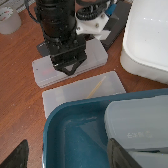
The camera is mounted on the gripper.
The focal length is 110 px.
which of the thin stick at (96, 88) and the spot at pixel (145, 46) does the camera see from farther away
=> the spot at pixel (145, 46)
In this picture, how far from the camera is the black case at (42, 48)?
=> 12.9 inches
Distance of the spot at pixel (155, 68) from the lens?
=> 9.6 inches
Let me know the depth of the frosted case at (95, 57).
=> 11.9 inches
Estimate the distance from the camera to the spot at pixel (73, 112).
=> 9.0 inches
